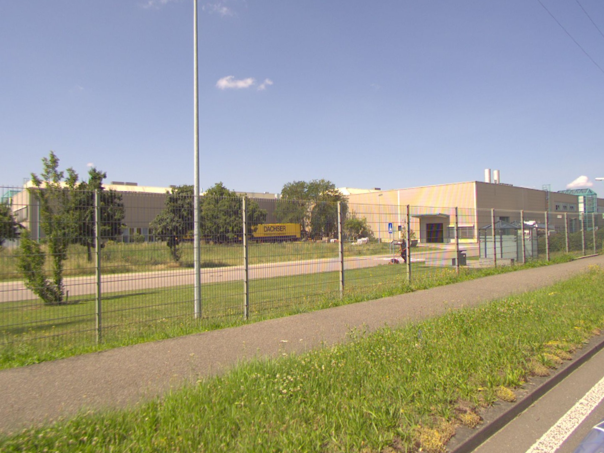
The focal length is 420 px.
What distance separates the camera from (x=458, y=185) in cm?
7580

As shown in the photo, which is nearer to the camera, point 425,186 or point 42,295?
point 42,295

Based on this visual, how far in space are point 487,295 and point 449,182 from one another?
237ft

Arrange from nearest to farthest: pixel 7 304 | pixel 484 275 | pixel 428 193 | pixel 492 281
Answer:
pixel 492 281, pixel 484 275, pixel 7 304, pixel 428 193

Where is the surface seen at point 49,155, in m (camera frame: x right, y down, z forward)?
(-8.11, -2.20, 12.81)

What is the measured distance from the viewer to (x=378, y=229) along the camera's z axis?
9.89 meters

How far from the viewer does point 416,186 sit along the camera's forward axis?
8176 centimetres

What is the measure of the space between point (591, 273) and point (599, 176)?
47.8 metres

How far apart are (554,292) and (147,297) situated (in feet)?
36.3

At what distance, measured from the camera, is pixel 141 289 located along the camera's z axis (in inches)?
662

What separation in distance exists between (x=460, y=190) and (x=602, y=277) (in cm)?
6864

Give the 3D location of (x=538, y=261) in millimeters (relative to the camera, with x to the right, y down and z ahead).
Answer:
(8607, 1236, 16070)

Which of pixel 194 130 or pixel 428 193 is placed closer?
pixel 194 130

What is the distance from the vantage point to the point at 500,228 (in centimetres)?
1438

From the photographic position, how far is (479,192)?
242 ft

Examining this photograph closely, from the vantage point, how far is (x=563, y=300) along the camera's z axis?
7.61 m

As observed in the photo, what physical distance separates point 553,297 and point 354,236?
12.3 feet

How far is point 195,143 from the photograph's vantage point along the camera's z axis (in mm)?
9637

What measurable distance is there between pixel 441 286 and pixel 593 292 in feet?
9.37

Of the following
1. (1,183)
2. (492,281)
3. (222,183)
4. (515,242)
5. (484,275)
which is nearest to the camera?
(1,183)

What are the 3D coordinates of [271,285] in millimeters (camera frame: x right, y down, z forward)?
(-1240, 2278, 16807)

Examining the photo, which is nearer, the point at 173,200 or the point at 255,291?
the point at 255,291

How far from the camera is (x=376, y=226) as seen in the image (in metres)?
9.79
